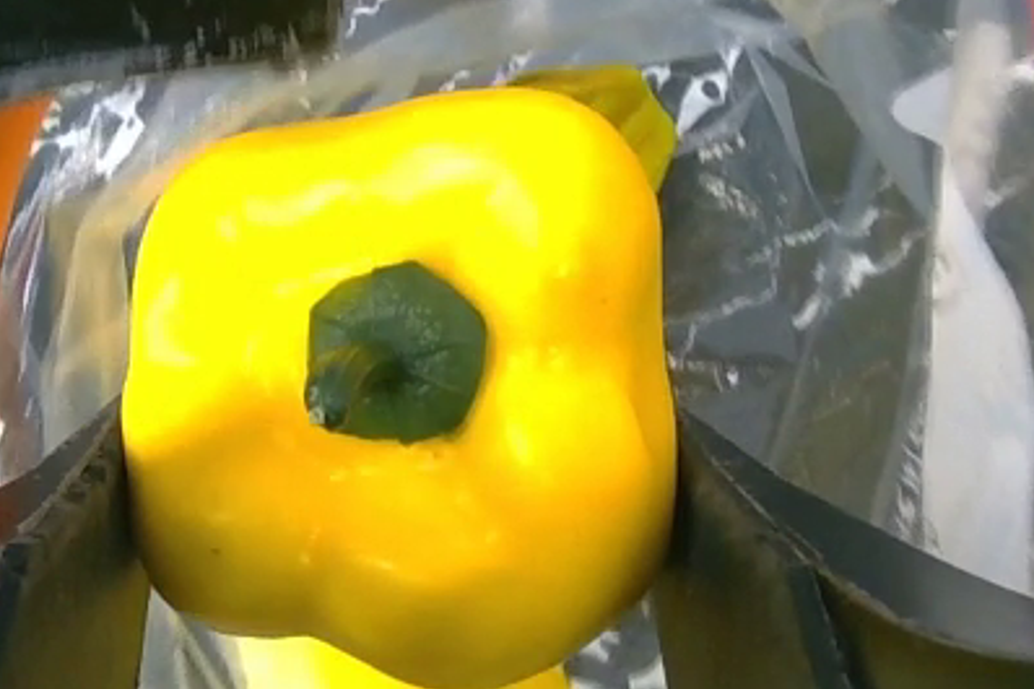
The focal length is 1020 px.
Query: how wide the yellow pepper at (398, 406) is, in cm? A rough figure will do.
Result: Edge to edge, the yellow pepper at (398, 406) spans 6 cm.
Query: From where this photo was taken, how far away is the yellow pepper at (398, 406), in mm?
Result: From the viewpoint of this photo, the yellow pepper at (398, 406) is 106 mm away.
